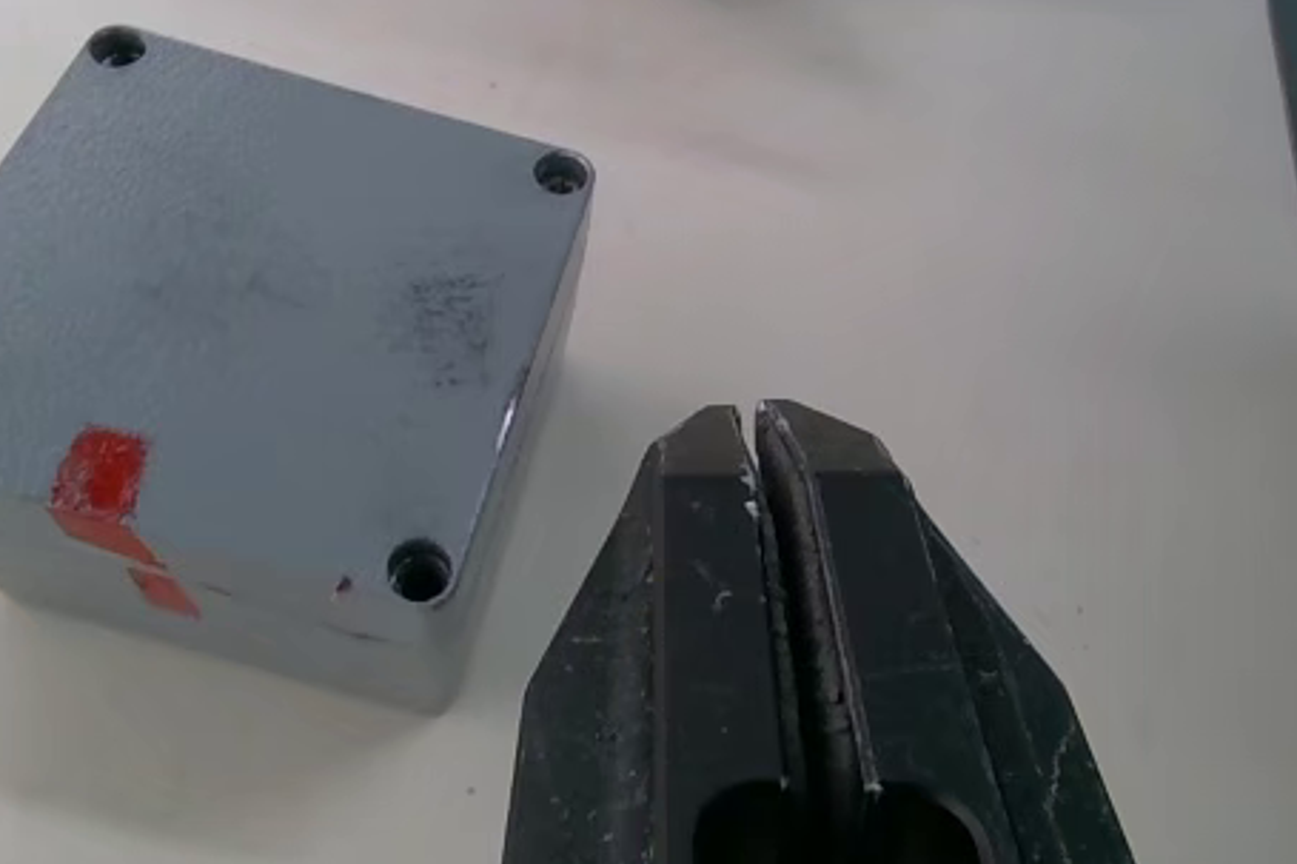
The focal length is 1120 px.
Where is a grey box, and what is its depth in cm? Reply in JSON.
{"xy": [200, 389], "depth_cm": 13.6}
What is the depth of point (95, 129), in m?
0.154
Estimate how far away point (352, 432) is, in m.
0.136
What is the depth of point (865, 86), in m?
0.263
